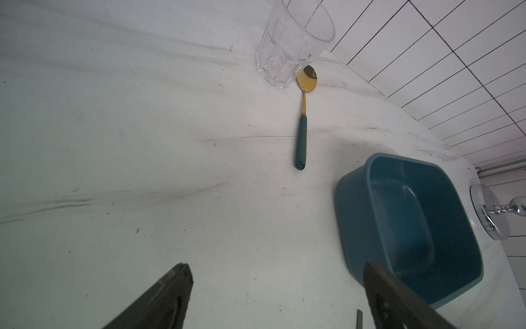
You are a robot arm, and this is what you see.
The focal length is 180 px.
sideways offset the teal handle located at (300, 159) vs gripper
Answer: From here, 3.8cm right.
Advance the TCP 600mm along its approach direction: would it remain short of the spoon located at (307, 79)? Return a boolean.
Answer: false
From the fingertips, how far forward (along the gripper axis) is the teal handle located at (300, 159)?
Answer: 15.8cm along the approach axis.
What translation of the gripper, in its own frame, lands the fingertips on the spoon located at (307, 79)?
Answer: Move the gripper 5.9cm right, 6.9cm up and 26.5cm forward.
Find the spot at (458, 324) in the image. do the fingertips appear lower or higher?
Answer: The fingertips are higher in the image.
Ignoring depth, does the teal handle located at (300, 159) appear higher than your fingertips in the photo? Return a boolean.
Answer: True.
